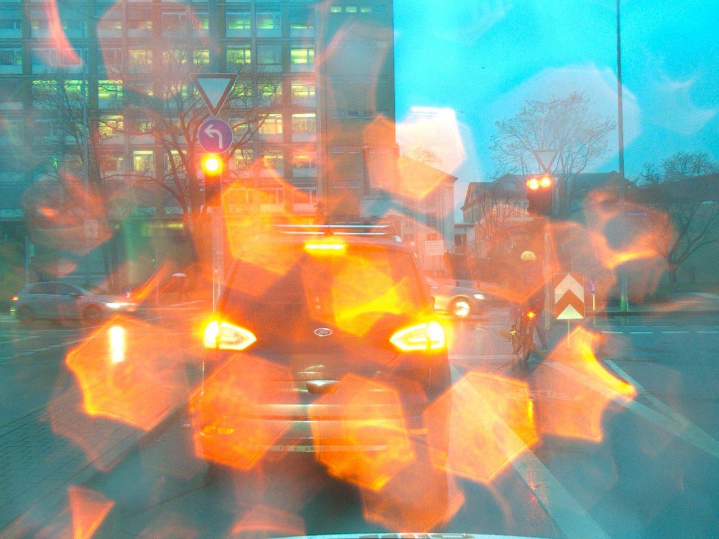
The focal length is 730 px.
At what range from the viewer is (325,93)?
1278cm

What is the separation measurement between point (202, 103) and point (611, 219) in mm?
7238

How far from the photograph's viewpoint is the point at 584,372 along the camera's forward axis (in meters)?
10.3

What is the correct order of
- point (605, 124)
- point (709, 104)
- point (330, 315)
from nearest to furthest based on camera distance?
1. point (330, 315)
2. point (709, 104)
3. point (605, 124)

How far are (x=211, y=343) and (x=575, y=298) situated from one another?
9.00 metres

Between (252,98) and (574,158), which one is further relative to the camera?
(574,158)

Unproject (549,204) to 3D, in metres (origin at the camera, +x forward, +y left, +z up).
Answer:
(12.41, -3.28, 1.07)

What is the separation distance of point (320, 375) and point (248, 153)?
28.2 ft

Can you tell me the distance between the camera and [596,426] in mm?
12033

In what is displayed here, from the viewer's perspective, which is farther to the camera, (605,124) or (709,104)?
(605,124)

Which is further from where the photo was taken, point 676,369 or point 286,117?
point 286,117

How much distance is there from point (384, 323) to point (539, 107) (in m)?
8.63

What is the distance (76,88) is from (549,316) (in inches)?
340

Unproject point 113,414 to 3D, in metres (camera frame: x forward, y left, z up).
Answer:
(6.94, 2.32, -1.31)

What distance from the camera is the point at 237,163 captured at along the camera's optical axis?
12.7m

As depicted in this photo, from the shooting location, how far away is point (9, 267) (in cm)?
6562

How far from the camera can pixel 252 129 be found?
12700 millimetres

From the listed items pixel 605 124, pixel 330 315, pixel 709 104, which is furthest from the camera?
pixel 605 124

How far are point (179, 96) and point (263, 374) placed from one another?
349 inches

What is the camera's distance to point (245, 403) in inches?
183

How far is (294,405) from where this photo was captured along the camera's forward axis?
182 inches

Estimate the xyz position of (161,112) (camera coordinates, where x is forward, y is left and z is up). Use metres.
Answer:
(12.38, 3.35, 2.53)

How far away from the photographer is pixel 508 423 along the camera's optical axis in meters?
12.3
